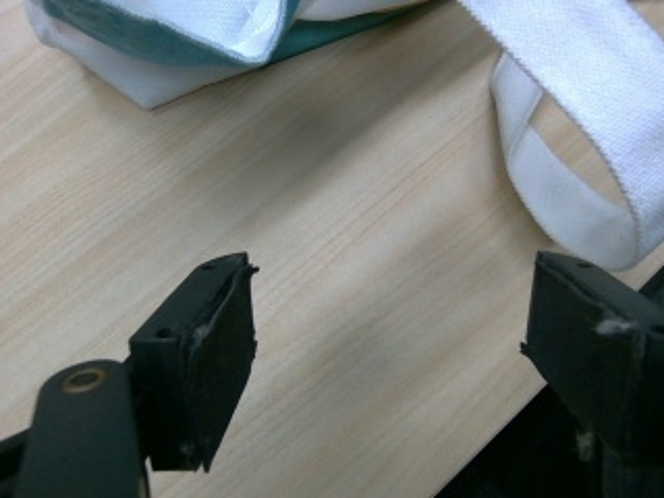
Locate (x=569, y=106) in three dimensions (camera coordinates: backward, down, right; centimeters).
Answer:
(-9.1, -3.0, 5.0)

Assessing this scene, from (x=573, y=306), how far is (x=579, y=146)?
0.099 meters

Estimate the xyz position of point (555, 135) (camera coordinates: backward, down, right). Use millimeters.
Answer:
(-159, -41, 81)

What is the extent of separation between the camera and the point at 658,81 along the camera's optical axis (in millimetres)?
87

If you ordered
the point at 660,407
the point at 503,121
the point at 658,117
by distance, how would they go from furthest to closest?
1. the point at 503,121
2. the point at 658,117
3. the point at 660,407

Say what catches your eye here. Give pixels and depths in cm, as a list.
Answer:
- bag strap [621, 146]: 9.0 cm

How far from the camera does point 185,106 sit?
177mm

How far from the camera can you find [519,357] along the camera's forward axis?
0.460ft

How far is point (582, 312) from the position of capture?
0.079 m

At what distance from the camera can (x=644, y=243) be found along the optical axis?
0.100 m

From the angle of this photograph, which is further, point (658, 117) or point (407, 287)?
point (407, 287)

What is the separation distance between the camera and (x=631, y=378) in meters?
0.066

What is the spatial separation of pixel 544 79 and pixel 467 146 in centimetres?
6.9

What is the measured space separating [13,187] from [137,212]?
0.050 metres

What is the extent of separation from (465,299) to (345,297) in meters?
0.040

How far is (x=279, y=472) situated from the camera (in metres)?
0.138

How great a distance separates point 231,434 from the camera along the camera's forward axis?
142mm

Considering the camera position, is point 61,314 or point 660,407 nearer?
point 660,407
